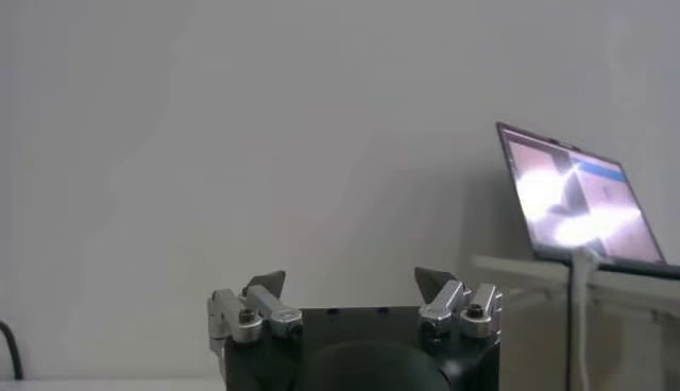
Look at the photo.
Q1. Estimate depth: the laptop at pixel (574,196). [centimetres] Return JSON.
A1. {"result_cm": 65.3}

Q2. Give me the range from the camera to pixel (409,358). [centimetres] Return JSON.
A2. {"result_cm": 12.2}

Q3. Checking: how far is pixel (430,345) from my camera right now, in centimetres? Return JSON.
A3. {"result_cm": 13.7}

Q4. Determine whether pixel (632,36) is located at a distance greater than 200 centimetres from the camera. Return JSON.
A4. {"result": false}

